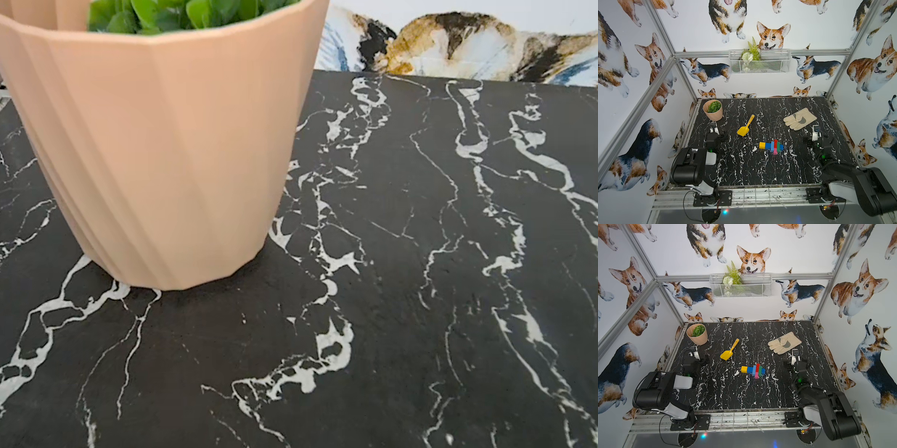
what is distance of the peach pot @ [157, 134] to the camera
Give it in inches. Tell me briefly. 6.2 inches.
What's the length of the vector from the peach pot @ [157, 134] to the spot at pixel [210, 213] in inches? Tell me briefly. roughly 1.7 inches
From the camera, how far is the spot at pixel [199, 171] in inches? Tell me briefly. Approximately 6.9 inches.
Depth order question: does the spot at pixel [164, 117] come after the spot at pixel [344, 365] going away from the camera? Nope
